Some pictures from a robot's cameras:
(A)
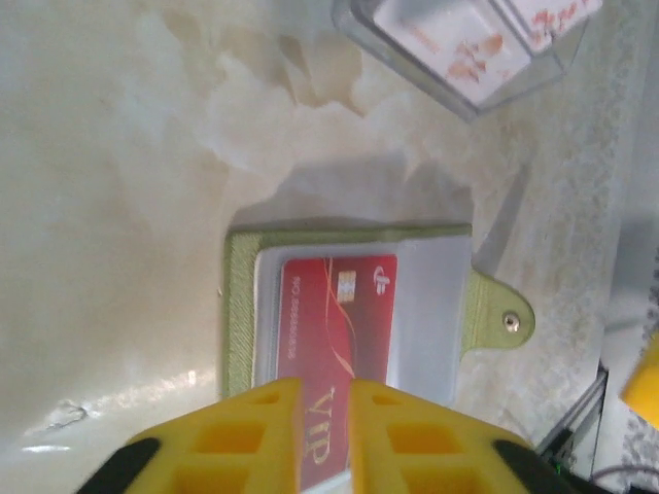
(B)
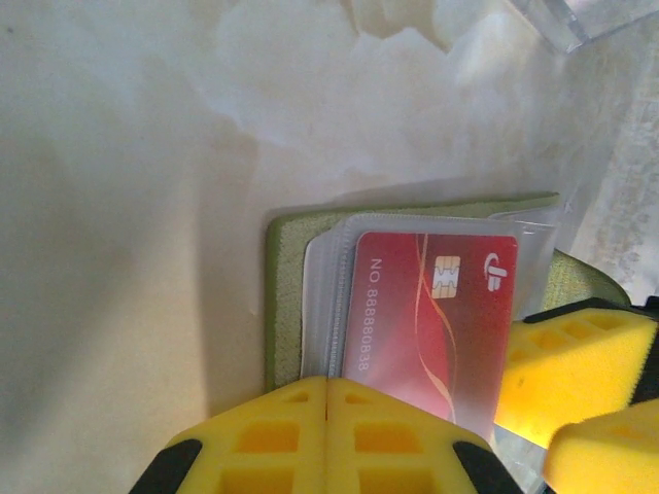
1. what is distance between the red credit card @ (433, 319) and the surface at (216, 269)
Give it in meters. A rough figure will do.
0.06
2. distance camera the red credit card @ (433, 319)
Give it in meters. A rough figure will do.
0.10
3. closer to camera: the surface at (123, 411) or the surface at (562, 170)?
surface at (123, 411)
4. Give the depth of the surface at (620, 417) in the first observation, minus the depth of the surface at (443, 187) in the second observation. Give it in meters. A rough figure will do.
0.51
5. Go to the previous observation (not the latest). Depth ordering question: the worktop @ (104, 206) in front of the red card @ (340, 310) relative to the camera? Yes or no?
Yes
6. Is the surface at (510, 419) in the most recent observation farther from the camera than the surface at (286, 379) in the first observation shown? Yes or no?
Yes
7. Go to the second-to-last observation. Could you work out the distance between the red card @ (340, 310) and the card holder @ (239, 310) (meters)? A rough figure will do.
0.04
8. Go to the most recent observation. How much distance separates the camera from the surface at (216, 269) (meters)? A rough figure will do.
0.07
